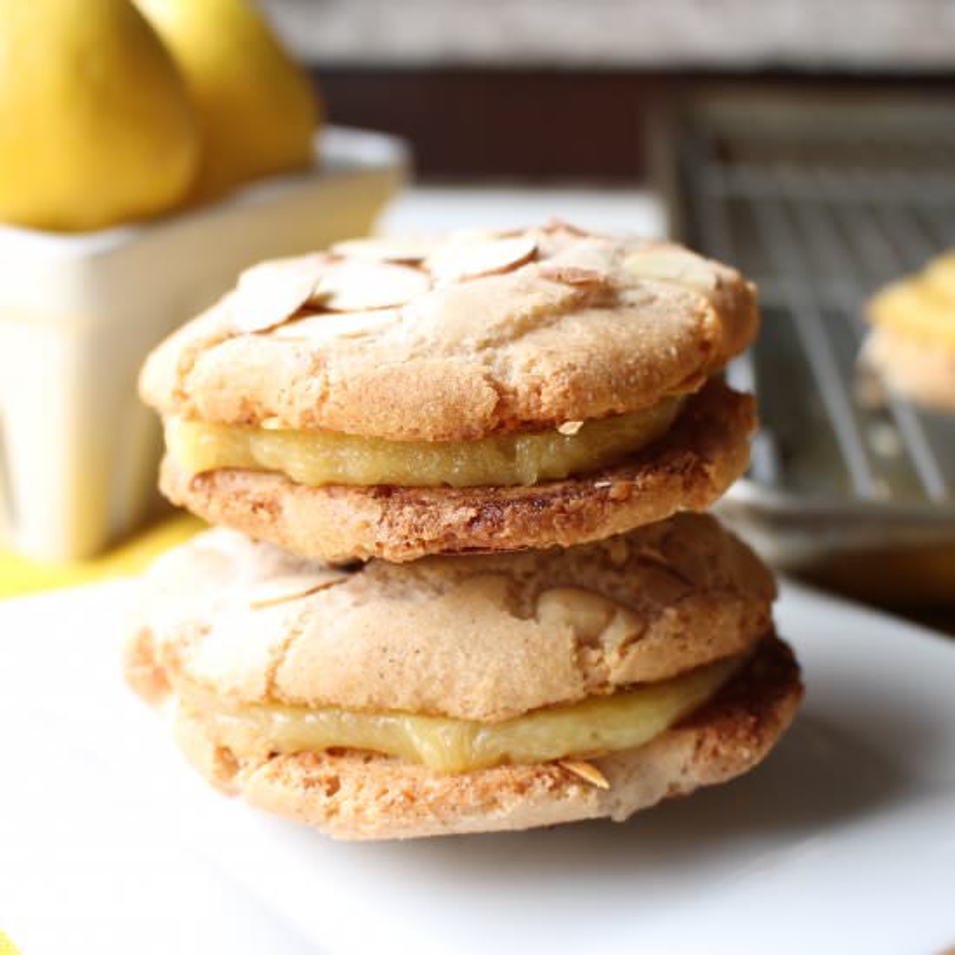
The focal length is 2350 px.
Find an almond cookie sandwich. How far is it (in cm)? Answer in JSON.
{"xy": [464, 676], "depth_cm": 25.2}
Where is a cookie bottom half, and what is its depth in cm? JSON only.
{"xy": [514, 789], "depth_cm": 25.2}
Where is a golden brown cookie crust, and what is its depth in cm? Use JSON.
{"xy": [450, 624], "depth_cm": 25.6}
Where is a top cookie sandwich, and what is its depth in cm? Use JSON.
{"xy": [459, 391], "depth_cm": 24.5}
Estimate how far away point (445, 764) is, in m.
0.254
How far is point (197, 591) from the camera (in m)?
0.274
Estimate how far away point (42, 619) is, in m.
0.311
